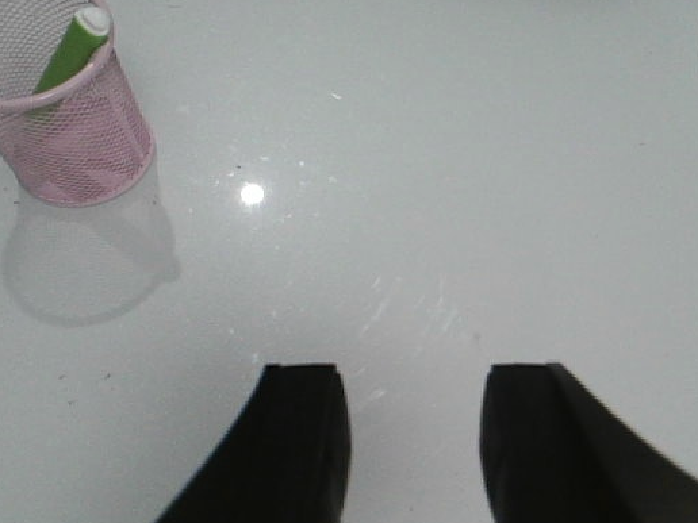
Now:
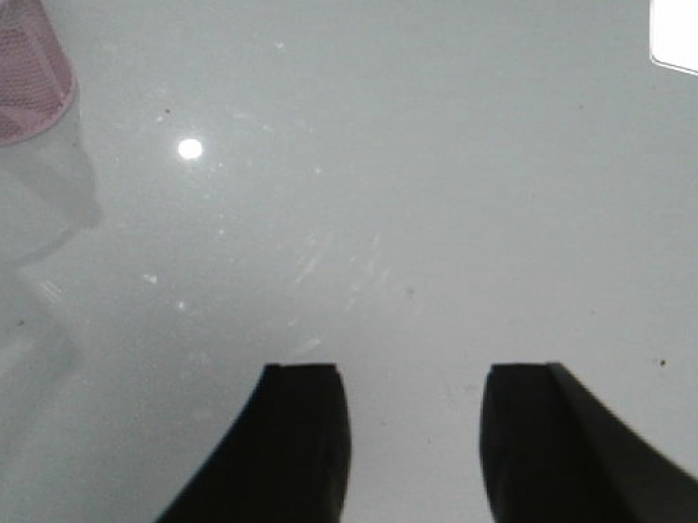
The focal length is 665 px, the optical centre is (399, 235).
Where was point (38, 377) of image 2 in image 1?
[126, 425]
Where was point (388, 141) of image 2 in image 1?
[449, 182]
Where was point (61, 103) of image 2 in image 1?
[141, 164]
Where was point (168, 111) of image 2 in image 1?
[239, 167]
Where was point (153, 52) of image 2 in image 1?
[223, 111]
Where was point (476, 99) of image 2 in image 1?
[534, 136]
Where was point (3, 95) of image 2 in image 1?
[90, 159]
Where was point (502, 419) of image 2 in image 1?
on the gripper
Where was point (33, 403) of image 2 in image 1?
[121, 450]
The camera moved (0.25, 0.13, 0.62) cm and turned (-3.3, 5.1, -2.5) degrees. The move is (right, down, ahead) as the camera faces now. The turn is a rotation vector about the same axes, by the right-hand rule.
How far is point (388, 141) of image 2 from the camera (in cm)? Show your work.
Match in image 1: (449, 182)
Lens distortion: small
With the camera's turn undone = (449, 182) rotated by (3.3, -5.1, 2.5) degrees = (393, 144)
Parallax in x = 393 - 388 = 5 px, too small to triangulate
Estimated depth ≈ 42.0 cm
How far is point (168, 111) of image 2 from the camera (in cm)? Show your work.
Match in image 1: (239, 167)
Lens distortion: small
With the camera's turn undone = (239, 167) rotated by (3.3, -5.1, 2.5) degrees = (177, 117)
Parallax in x = 177 - 168 = 9 px, too small to triangulate
Estimated depth ≈ 40.3 cm
